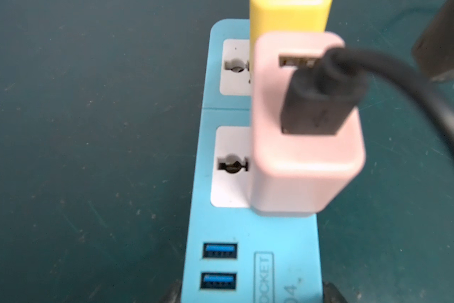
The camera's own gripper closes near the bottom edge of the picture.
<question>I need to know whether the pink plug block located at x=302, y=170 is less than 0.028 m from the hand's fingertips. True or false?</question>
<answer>False</answer>
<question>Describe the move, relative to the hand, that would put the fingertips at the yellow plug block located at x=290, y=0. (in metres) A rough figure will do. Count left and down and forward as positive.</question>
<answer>[-0.01, -0.10, 0.02]</answer>
